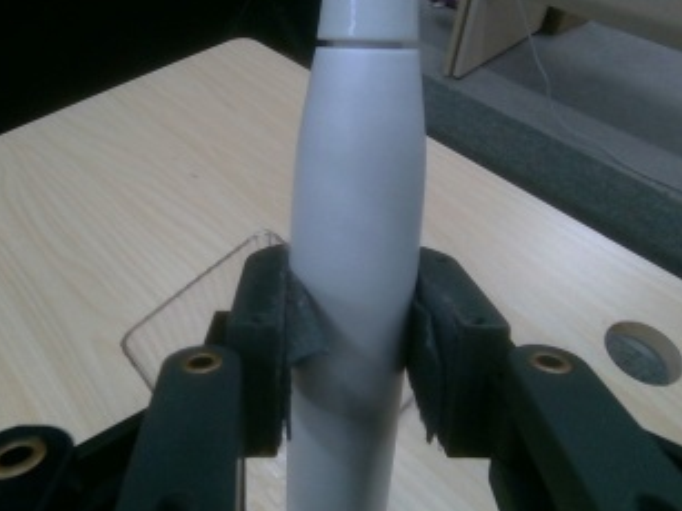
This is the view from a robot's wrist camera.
Could you figure out which of the point at (432, 61) and the point at (338, 367) is farther away?
A) the point at (432, 61)
B) the point at (338, 367)
=> A) the point at (432, 61)
What's the distance to the point at (432, 207) from the camera position?
A) 224 mm
B) 427 mm
=> B) 427 mm
Estimate the real-world distance between the point at (598, 278) and the point at (432, 61).
A) 1547 mm
B) 942 mm
C) 349 mm
D) 574 mm
=> A) 1547 mm
Depth-wise, which is further back, the point at (456, 116) or the point at (267, 418)?
A) the point at (267, 418)
B) the point at (456, 116)
=> B) the point at (456, 116)
Work out how far the point at (598, 278) is from the camera's viewpoint.
A) 168 mm
B) 111 mm
C) 387 mm
D) 255 mm
=> C) 387 mm
What is the distance between the camera and the point at (416, 367)?
A) 47 mm
B) 90 mm
=> B) 90 mm
how far between the point at (456, 116) and the point at (267, 418)
A) 1648 mm
B) 1134 mm
=> A) 1648 mm
